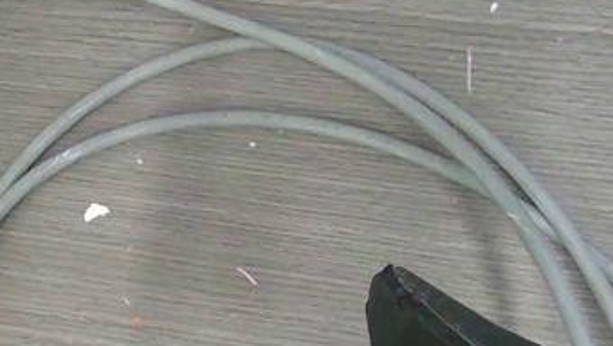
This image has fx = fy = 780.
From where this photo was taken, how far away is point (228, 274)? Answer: Approximately 0.303m.
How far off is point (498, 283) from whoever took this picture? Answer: Approximately 0.304m.
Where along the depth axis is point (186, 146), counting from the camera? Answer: The depth is 0.303m.
